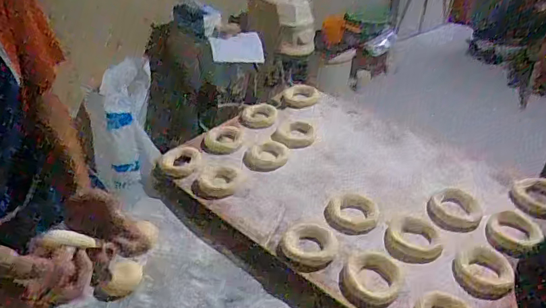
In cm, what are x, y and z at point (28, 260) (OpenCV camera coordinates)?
(-32.2, 14.0, 59.3)

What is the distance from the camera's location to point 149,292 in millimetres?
618

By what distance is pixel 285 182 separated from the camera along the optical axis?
770mm

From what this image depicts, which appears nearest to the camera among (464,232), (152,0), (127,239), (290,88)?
(127,239)

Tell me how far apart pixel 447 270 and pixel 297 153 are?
327mm

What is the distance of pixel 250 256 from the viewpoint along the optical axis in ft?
2.100

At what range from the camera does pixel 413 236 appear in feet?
2.209

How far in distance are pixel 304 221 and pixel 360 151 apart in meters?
0.211

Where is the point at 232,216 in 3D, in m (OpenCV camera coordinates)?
(-0.062, 0.096, 0.689)

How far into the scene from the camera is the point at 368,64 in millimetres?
990

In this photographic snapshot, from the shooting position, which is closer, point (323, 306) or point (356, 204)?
point (323, 306)

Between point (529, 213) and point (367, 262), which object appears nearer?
point (367, 262)

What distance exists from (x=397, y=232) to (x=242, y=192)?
0.833 ft

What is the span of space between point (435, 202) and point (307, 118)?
0.313 metres

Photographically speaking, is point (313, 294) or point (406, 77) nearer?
point (313, 294)

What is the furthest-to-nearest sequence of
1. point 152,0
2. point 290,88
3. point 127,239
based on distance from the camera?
point 290,88 → point 152,0 → point 127,239

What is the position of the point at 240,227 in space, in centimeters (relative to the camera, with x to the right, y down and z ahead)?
(-4.8, 11.0, 67.5)

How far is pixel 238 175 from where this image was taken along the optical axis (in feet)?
2.503

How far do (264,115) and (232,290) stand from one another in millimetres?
401

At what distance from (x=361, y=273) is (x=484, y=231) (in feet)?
0.711

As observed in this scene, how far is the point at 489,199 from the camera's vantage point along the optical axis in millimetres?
730

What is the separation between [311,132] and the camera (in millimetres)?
868

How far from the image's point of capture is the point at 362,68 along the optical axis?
97.2 centimetres
